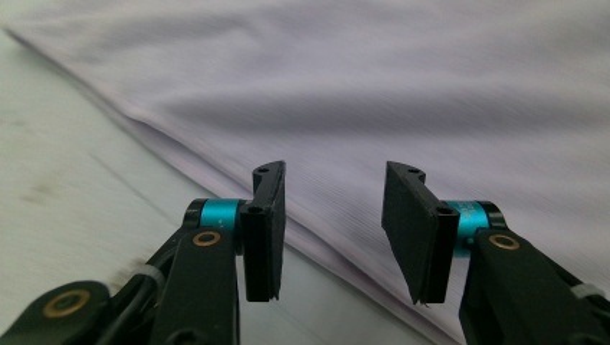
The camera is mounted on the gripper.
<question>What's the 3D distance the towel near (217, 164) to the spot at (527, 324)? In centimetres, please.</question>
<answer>Approximately 13.4cm</answer>
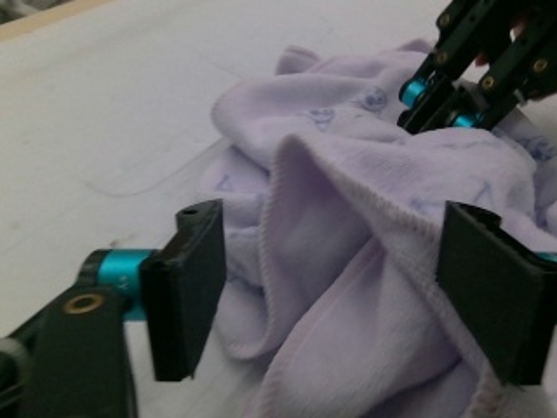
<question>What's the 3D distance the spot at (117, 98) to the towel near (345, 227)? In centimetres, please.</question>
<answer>Approximately 22.6cm</answer>
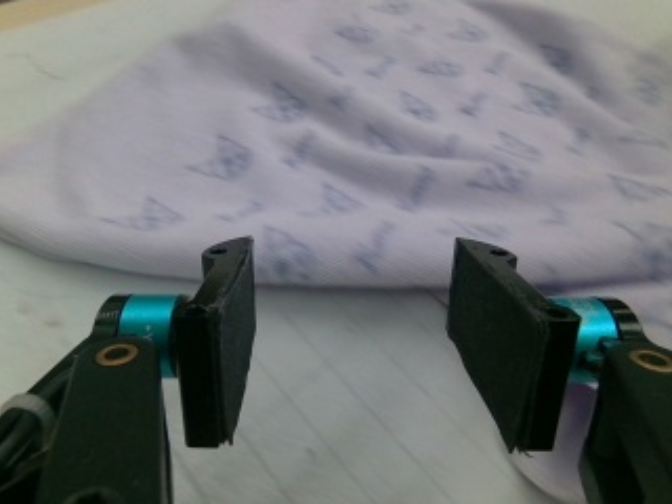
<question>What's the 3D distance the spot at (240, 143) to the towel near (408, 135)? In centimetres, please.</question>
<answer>Approximately 8.8cm</answer>
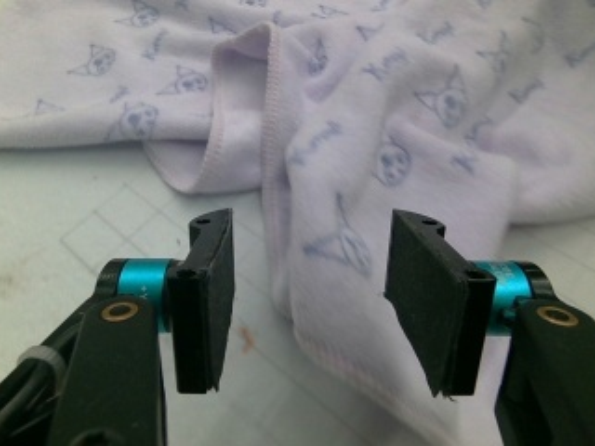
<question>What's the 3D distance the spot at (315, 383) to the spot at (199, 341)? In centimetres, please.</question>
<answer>Approximately 8.9cm</answer>
